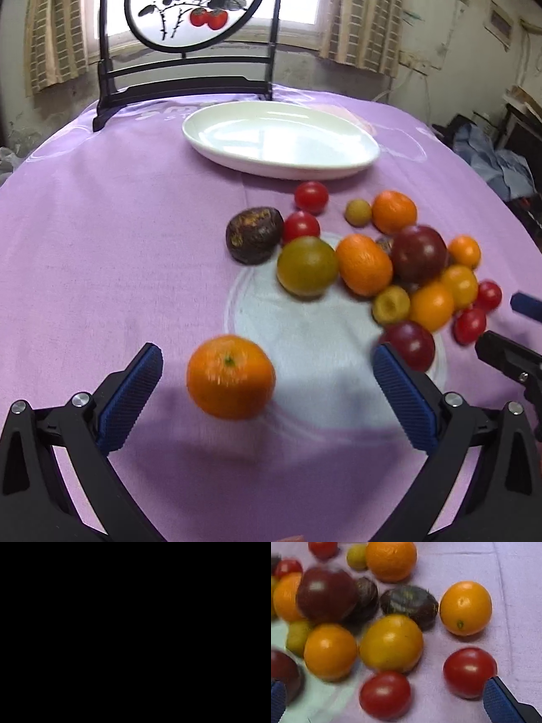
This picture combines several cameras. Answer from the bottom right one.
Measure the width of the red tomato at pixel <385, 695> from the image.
Probably around 3.0 cm.
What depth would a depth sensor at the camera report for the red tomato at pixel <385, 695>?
The depth is 12.7 cm.
